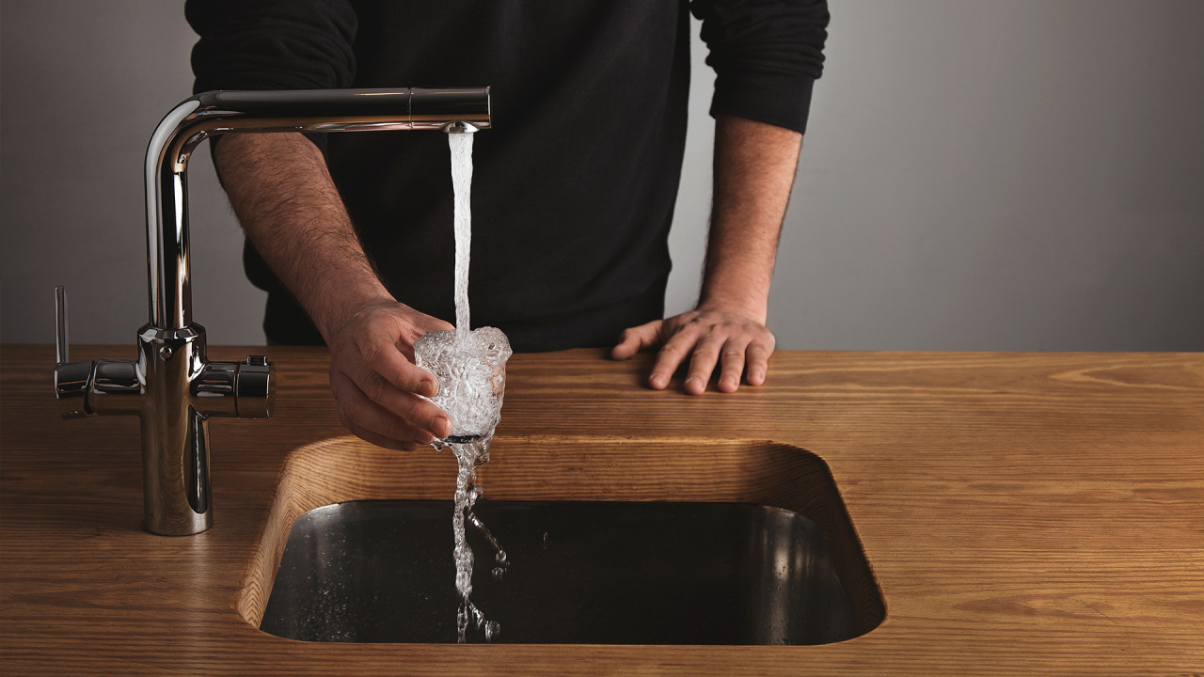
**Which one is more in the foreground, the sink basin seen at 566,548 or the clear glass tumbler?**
the clear glass tumbler

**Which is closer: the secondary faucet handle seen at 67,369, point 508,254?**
Pretty sure it's the secondary faucet handle seen at 67,369.

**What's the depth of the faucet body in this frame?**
About 948 millimeters.

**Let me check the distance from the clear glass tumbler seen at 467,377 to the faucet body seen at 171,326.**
I get 191 millimeters.

